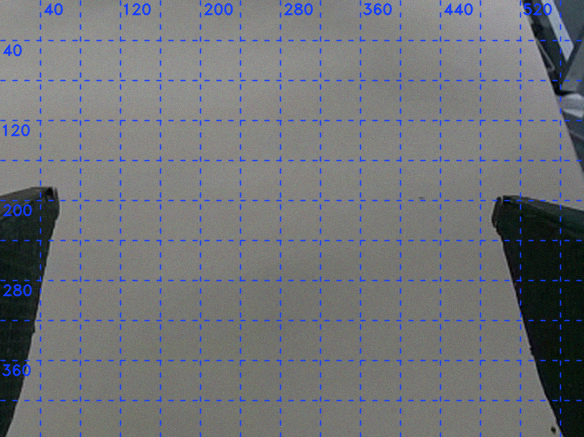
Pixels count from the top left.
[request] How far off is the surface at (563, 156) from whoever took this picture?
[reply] Approximately 25.3 centimeters.
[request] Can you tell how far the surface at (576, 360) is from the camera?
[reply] 8.3 centimeters from the camera.
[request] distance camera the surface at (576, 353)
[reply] Its depth is about 8.3 centimeters.
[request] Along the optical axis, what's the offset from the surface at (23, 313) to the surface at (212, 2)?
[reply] 23.2 centimeters behind.
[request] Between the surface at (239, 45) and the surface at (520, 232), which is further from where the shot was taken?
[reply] The surface at (239, 45) sits farther back.
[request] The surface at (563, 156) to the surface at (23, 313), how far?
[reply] Roughly 22.0 centimeters in a straight line.
